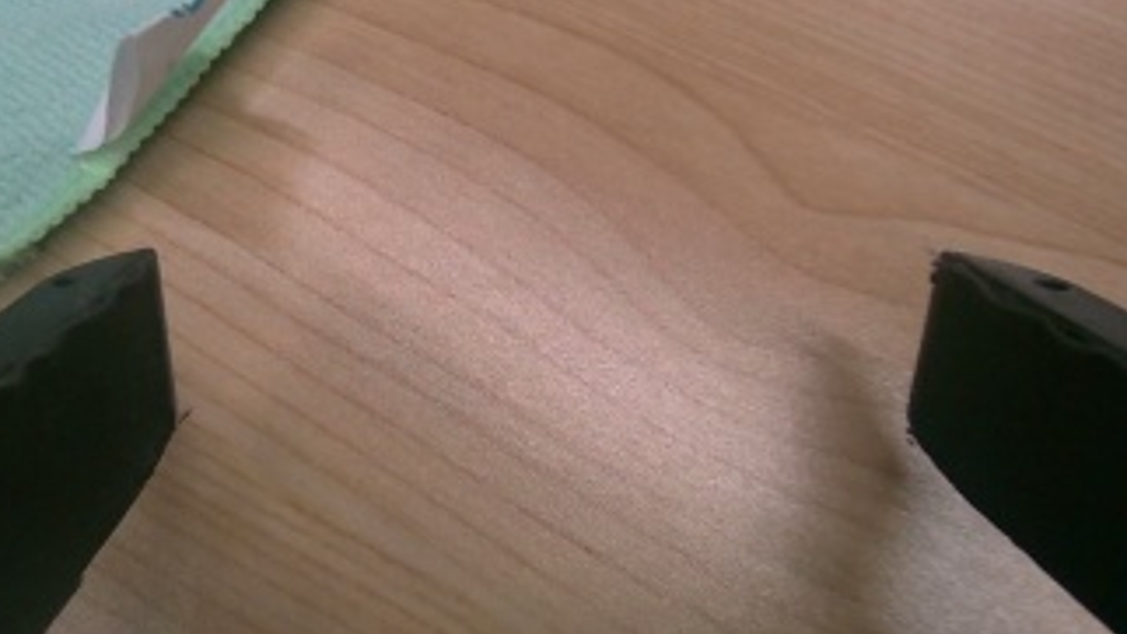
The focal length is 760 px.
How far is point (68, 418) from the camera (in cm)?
6.6
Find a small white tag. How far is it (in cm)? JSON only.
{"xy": [148, 47], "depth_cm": 12.2}
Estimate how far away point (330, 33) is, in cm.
13.4
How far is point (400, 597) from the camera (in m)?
0.097
